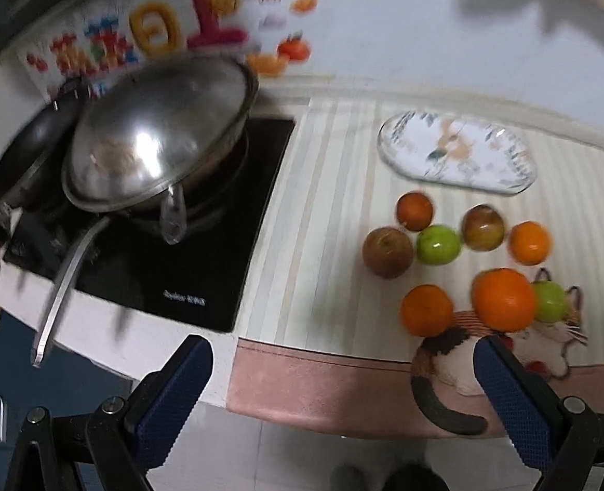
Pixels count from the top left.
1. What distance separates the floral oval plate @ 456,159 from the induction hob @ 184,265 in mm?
445 mm
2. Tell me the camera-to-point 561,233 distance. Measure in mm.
371 mm
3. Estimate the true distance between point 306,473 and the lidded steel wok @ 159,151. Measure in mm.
1055 mm
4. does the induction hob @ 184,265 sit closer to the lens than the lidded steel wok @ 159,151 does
No
